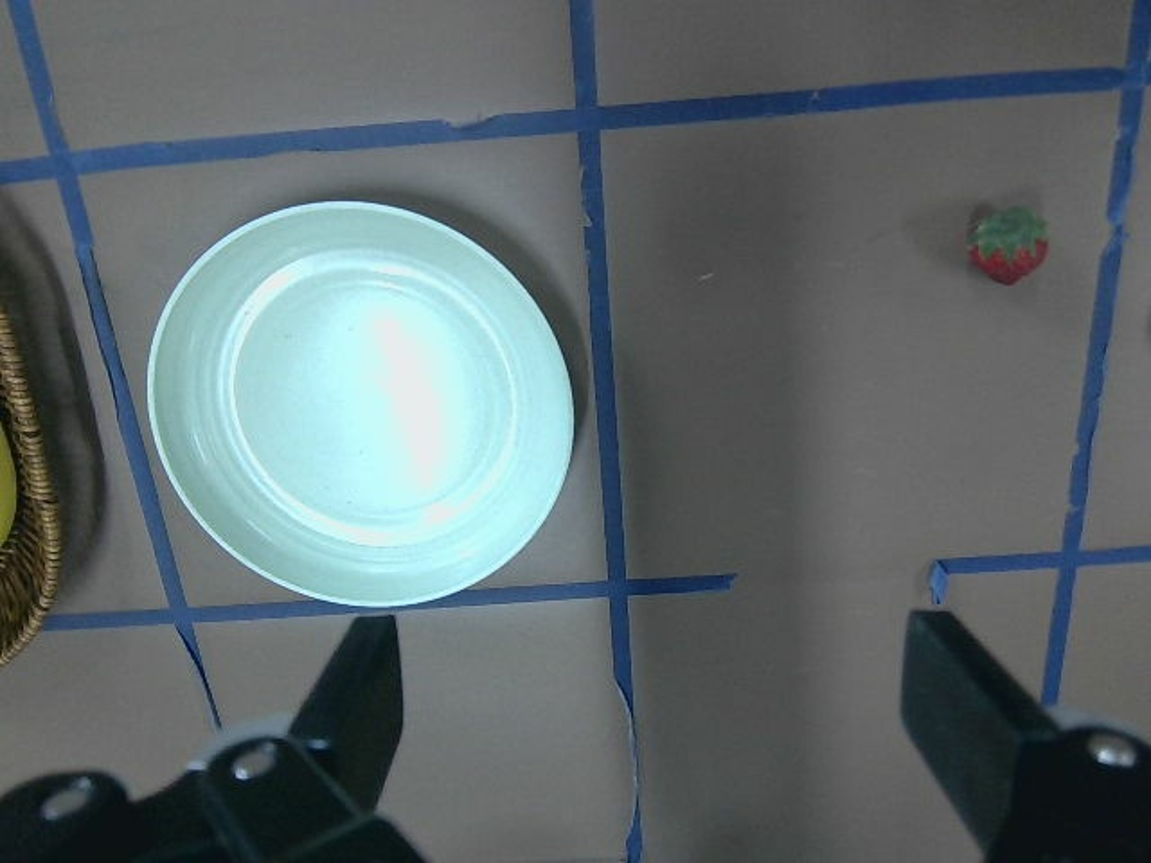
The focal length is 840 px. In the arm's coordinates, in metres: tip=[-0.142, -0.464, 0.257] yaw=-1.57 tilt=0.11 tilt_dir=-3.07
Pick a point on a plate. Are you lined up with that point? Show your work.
Plate: pixel (362, 387)
Spot straight below the gripper: (620, 341)
Gap right in the image: about -0.124 m
Gap up in the image: about -0.019 m
Image right, in the arm's axes = (cos(yaw), sin(yaw)) = (cos(-1.57), sin(-1.57)) = (0.001, -1.000)
Image up, in the arm's axes = (-sin(yaw), cos(yaw)) = (1.000, 0.001)
Move = gap right * image right + gap up * image up = -0.124 * (0.001, -1.000) + (-0.019) * (1.000, 0.001) = (-0.019, 0.124) m
Target = tip + move = (-0.142, -0.464) + (-0.019, 0.124) = (-0.161, -0.340) m
Distance to move = sqrt((-0.019)^2 + 0.124^2) = 0.125 m
Lined up (within 0.02 m)? 0.125 >= 0.02, so no
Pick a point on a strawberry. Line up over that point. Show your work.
Strawberry: pixel (1004, 241)
Spot straight below the gripper: (620, 341)
Gap right in the image: about 0.165 m
Gap up in the image: about 0.047 m
Image right, in the arm's axes = (cos(yaw), sin(yaw)) = (cos(-1.57), sin(-1.57)) = (0.001, -1.000)
Image up, in the arm's axes = (-sin(yaw), cos(yaw)) = (1.000, 0.001)
Move = gap right * image right + gap up * image up = 0.165 * (0.001, -1.000) + 0.047 * (1.000, 0.001) = (0.047, -0.165) m
Target = tip + move = (-0.142, -0.464) + (0.047, -0.165) = (-0.095, -0.629) m
Distance to move = sqrt(0.047^2 + (-0.165)^2) = 0.172 m
Lined up already (within 0.02 m)? 0.172 >= 0.02, so no
